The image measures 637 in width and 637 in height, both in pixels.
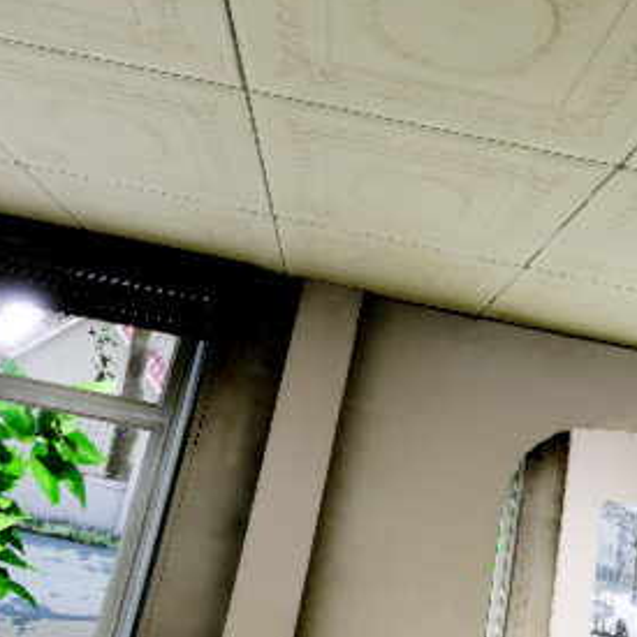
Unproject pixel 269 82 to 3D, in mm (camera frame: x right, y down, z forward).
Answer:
(-118, -605, 1846)

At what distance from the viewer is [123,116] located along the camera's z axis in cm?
227

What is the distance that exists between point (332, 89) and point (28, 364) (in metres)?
29.8

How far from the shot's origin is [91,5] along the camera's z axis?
1686 millimetres

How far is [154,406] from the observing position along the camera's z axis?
3.75 metres

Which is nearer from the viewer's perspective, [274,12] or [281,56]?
[274,12]

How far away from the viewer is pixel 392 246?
2.95 m

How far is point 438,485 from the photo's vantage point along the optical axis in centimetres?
360

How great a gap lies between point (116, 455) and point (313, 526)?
15131 millimetres

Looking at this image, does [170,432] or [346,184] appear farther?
[170,432]

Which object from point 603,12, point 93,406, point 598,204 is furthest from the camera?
point 93,406

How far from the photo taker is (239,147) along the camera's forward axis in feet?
7.54

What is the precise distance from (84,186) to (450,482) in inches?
83.9

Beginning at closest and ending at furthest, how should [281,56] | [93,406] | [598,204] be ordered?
[281,56] → [598,204] → [93,406]

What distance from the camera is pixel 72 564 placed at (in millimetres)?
13465

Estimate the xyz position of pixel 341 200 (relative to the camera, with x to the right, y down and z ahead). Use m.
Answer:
(0.09, -0.42, 2.56)

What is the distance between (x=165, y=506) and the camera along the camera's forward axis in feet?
11.6

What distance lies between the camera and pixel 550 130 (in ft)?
5.77

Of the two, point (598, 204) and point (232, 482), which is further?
point (232, 482)

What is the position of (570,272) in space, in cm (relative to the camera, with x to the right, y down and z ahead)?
(98, -19, 277)

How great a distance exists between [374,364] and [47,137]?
6.10 feet

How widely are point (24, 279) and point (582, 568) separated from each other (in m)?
4.29

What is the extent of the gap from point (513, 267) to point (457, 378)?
0.97 meters
